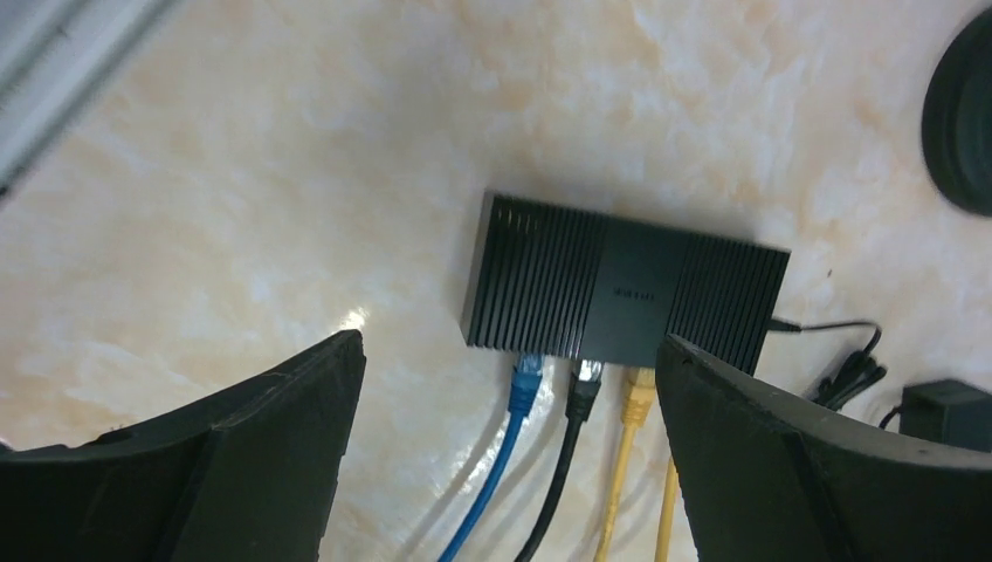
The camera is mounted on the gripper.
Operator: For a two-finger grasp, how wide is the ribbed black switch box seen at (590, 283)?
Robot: roughly 0.064 m
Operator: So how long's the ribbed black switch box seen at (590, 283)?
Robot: I'd say 0.139 m.
